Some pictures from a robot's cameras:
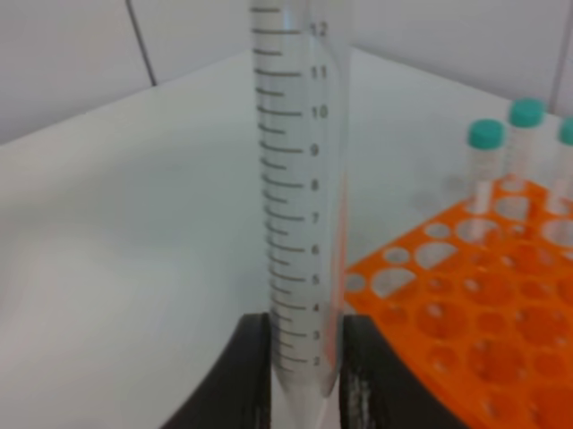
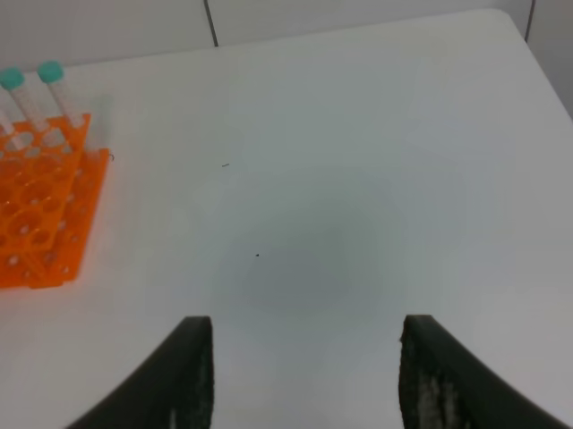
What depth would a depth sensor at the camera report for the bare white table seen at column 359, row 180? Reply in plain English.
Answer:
Along the camera's viewing axis, the bare white table seen at column 359, row 180 is 50.5 cm out.
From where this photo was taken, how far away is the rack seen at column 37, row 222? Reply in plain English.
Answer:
Seen from the camera, the rack seen at column 37, row 222 lies at a depth of 45.2 cm.
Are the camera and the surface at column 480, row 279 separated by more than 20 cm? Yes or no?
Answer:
Yes.
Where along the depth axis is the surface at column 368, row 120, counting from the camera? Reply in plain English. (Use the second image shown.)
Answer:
Looking through the camera, the surface at column 368, row 120 is about 55.7 cm away.
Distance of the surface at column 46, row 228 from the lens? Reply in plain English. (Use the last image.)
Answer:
Looking through the camera, the surface at column 46, row 228 is about 44.3 cm away.
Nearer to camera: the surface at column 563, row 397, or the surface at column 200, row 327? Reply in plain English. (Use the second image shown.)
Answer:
From the camera's viewpoint, the closer of the surface at column 563, row 397 and the surface at column 200, row 327 is the surface at column 200, row 327.
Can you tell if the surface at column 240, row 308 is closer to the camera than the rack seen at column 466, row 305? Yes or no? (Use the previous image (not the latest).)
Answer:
No.
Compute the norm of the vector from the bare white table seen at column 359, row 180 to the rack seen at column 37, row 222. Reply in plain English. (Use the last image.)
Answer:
The real-world distance between the bare white table seen at column 359, row 180 and the rack seen at column 37, row 222 is approximately 28.3 cm.
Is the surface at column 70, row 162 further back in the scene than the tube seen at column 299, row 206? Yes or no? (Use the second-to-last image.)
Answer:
Yes.
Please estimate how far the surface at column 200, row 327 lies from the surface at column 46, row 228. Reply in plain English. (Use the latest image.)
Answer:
The vector from the surface at column 200, row 327 to the surface at column 46, row 228 has a length of 37.9 cm.
